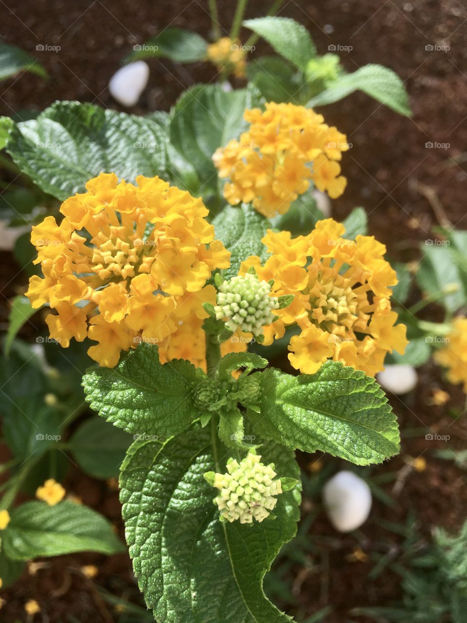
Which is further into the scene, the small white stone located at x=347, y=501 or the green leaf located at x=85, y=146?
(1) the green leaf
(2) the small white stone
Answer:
2
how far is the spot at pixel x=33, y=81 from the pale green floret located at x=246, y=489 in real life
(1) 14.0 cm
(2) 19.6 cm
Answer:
2
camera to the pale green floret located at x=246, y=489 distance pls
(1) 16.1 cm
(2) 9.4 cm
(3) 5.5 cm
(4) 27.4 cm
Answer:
1
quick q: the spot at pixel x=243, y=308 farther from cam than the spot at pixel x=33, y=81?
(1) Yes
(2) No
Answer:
2
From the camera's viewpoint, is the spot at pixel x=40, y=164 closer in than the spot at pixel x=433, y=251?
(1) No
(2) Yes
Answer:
2
